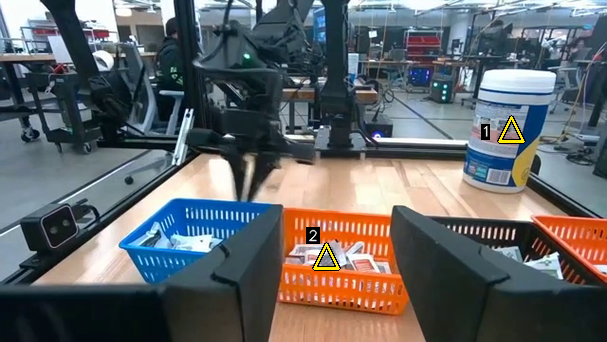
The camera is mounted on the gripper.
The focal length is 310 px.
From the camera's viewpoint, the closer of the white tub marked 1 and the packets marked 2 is the packets.
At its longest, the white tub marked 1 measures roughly 21.1 centimeters.
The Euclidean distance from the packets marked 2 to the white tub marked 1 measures 39.7 centimeters.
